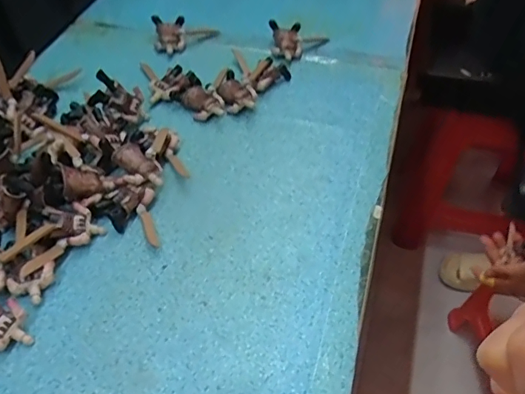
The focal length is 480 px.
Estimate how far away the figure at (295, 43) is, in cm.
60.0
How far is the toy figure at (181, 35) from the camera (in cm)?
59.6
